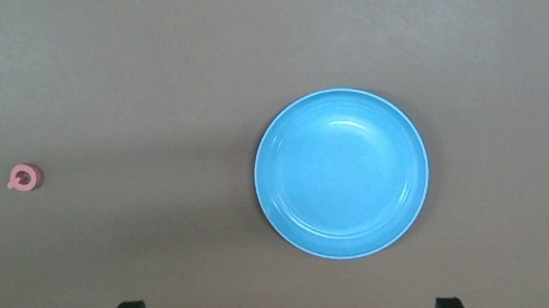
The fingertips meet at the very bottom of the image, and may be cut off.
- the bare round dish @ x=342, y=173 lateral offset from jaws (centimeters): right: 3.5
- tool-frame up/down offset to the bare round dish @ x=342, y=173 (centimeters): down: 4.0
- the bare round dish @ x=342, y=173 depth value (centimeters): 57.0
